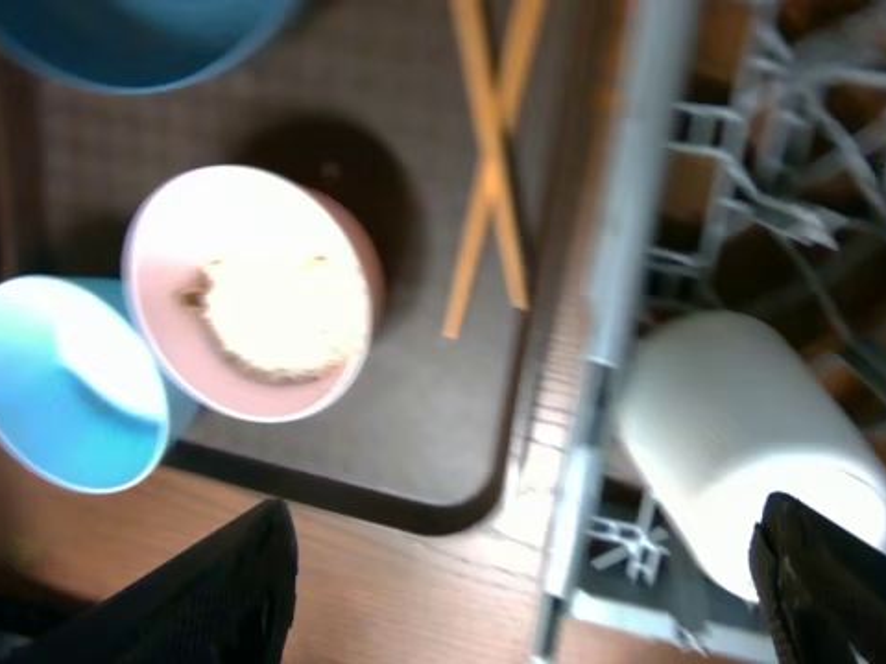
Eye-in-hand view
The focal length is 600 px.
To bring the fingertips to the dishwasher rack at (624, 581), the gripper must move 0.05 meters right, 0.13 meters down and 0.12 meters forward.
